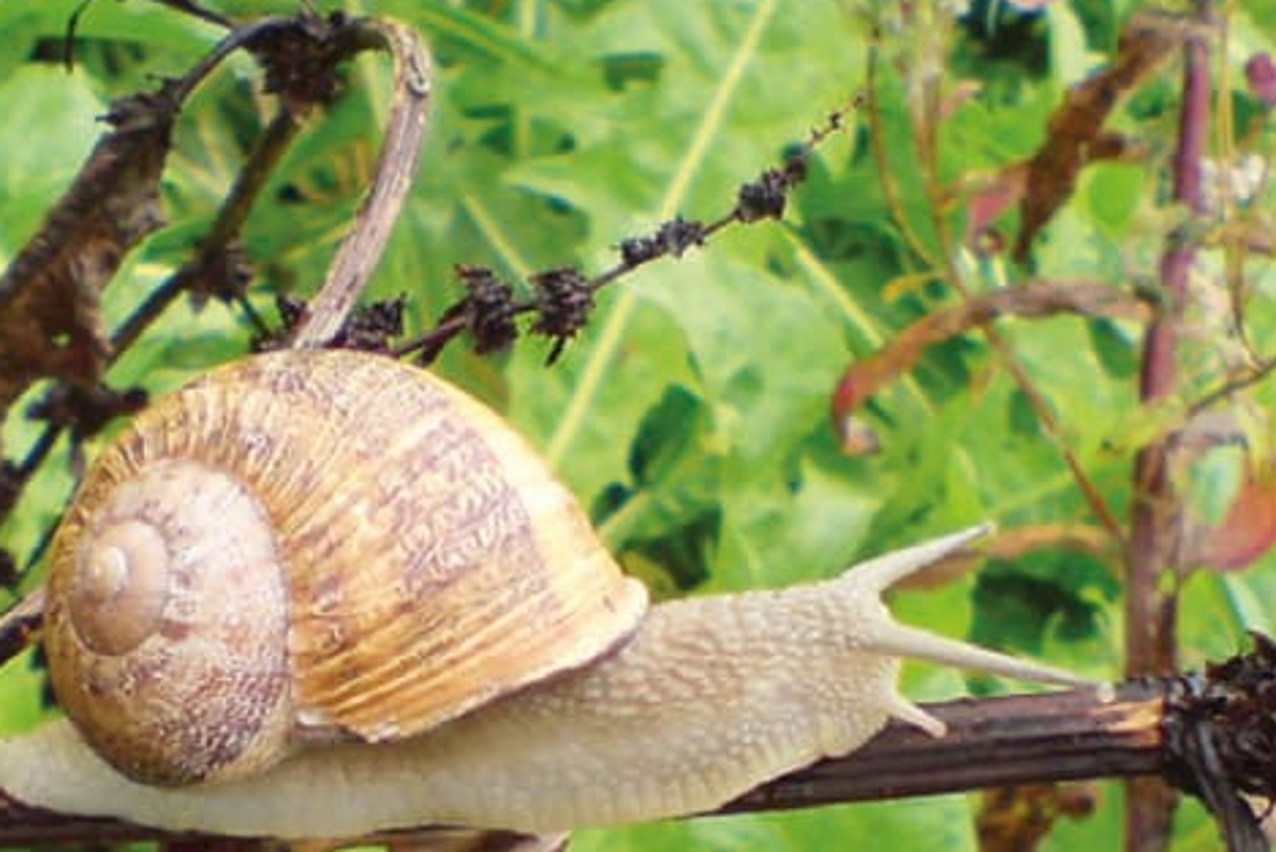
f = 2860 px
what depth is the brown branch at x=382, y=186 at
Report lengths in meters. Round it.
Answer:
Around 0.16 meters.
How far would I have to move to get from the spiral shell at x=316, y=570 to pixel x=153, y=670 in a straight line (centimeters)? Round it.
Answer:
Around 1 centimeter.
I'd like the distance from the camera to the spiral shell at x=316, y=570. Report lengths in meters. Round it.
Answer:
Around 0.15 meters.
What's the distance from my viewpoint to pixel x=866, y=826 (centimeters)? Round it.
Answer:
Around 18 centimeters.
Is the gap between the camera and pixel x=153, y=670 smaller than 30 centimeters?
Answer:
Yes.
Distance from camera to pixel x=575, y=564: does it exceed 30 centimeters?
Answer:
No.
